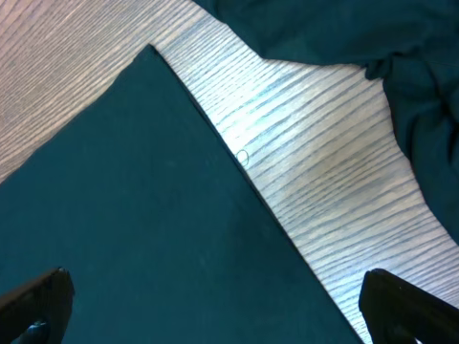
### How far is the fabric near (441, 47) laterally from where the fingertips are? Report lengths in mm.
Should be 161 millimetres to the right.

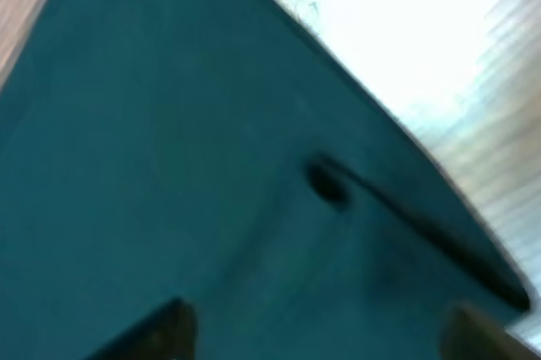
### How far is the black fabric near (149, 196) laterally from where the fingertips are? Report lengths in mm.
Should be 102 millimetres to the left.

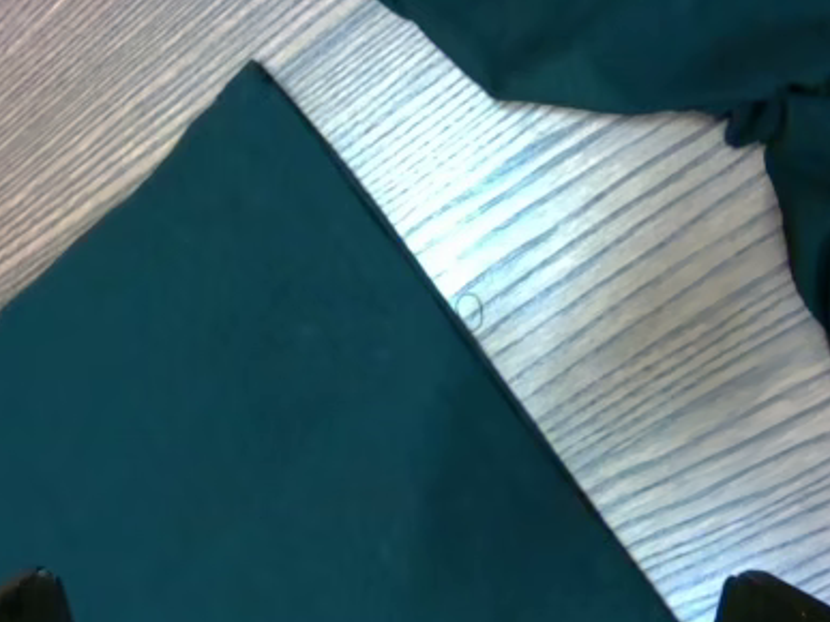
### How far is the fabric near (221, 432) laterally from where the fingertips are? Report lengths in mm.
Should be 76 millimetres to the left.

